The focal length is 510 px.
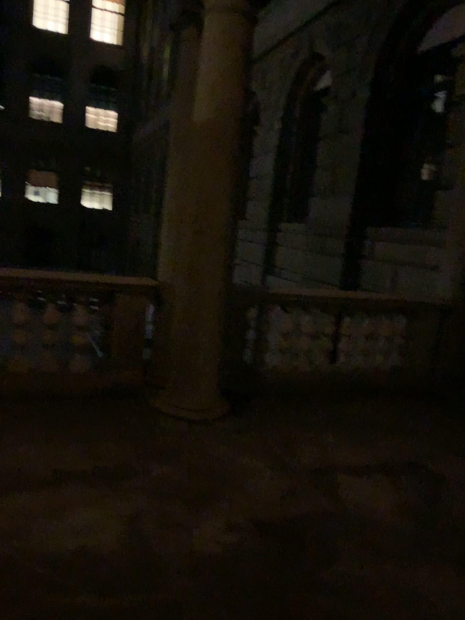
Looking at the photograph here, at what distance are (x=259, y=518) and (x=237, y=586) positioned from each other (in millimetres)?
554

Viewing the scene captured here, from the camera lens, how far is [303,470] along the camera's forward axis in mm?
3336

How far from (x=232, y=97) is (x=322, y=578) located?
2891 mm

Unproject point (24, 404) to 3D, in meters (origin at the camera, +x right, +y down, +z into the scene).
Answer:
(-1.57, 0.77, 3.89)

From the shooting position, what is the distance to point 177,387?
3.83 m

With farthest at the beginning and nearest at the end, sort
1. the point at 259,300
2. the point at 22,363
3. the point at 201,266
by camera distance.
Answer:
1. the point at 259,300
2. the point at 22,363
3. the point at 201,266

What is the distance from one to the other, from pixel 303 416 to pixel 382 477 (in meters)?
1.03

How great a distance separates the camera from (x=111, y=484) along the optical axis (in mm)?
2900

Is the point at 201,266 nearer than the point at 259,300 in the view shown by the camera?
Yes

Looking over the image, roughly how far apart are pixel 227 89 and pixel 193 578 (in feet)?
9.56

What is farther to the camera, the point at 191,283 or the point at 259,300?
the point at 259,300

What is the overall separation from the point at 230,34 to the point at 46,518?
3.13 metres

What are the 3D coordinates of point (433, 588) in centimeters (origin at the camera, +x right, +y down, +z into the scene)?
(91, 129, 232)

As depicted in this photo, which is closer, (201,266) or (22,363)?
(201,266)

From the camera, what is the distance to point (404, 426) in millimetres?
4316

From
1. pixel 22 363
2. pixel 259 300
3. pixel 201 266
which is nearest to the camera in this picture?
pixel 201 266

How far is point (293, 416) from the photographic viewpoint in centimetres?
426

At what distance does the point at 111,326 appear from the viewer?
4.22m

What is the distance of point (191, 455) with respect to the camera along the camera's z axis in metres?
3.38

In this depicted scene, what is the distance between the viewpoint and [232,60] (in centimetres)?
343

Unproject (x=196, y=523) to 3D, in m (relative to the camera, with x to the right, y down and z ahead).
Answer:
(-0.18, 1.12, 2.62)

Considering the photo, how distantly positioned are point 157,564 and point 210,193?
2321 mm

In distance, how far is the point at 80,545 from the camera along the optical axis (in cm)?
235
